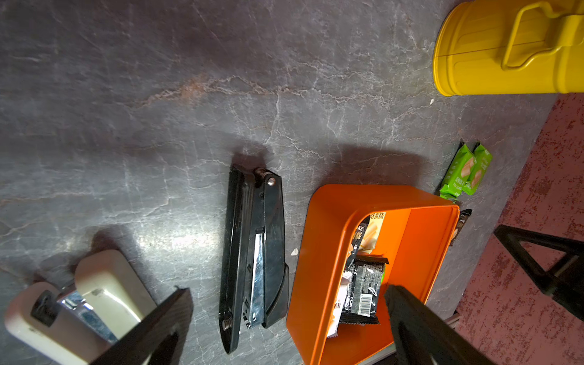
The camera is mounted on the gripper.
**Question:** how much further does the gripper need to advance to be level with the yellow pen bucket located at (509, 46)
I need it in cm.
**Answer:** 14cm

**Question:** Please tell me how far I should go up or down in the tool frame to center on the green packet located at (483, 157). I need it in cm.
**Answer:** Down: 3cm

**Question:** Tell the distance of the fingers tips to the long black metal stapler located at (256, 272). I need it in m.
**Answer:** 0.09m

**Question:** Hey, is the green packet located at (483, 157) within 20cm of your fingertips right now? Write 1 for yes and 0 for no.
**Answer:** 0

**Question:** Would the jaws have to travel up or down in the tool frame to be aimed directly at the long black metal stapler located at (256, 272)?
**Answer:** Down

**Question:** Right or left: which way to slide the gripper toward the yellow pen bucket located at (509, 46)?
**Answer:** Right

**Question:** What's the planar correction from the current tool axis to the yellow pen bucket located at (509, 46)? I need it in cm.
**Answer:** Right: 19cm, then up: 11cm

